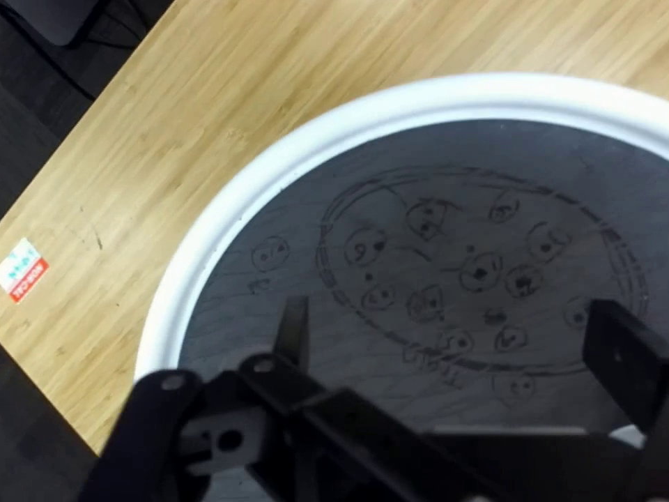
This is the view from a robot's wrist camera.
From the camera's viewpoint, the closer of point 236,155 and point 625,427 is point 625,427.
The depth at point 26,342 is 0.469 m.
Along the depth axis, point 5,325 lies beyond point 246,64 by 0.070 m.
